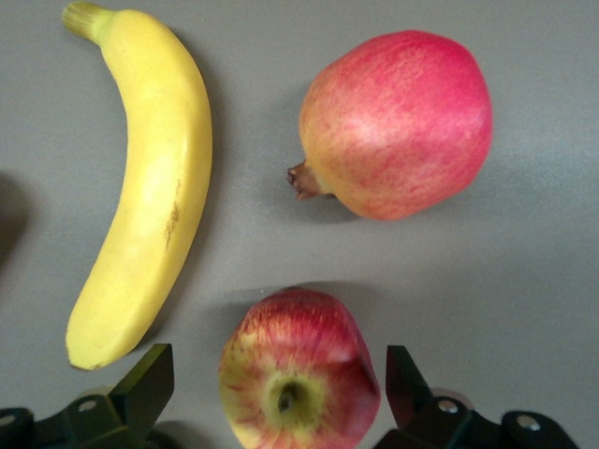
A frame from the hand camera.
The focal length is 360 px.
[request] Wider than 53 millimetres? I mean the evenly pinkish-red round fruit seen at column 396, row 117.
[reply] yes
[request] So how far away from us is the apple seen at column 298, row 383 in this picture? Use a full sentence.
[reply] Relative to the camera, the apple seen at column 298, row 383 sits at a depth of 14.1 centimetres.
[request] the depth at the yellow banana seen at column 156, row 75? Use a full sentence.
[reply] The estimated depth of the yellow banana seen at column 156, row 75 from the camera is 16.3 centimetres.
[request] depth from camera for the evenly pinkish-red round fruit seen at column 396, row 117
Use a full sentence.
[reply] The camera sees the evenly pinkish-red round fruit seen at column 396, row 117 at a depth of 12.1 centimetres.
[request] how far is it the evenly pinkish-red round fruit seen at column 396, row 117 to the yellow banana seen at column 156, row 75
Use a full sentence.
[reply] The distance from the evenly pinkish-red round fruit seen at column 396, row 117 to the yellow banana seen at column 156, row 75 is 11.1 centimetres.
